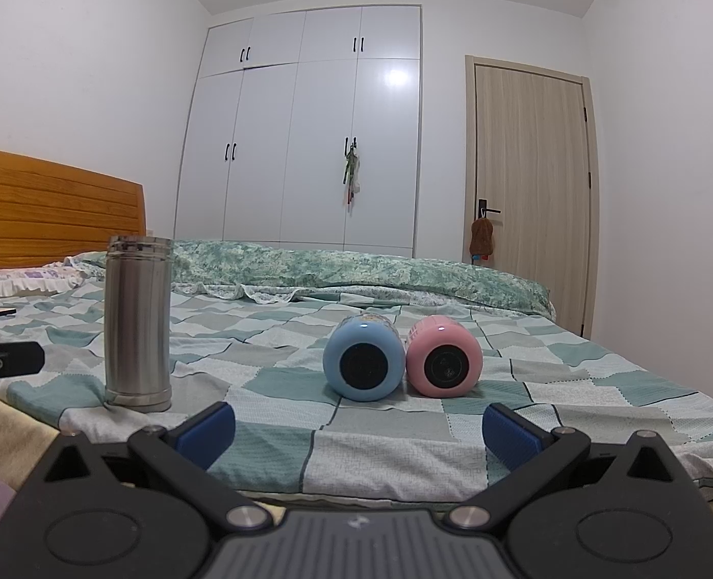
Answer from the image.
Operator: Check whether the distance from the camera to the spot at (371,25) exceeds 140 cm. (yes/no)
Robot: yes
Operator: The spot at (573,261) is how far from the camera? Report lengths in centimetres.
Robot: About 222.3 cm from the camera.
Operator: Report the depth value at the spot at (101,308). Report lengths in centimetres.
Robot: Its depth is about 80.4 cm.
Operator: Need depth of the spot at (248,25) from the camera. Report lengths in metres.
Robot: Looks like 2.472 m.
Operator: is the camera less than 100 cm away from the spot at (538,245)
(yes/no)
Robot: no
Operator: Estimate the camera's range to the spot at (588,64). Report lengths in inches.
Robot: 82.4 in or so.
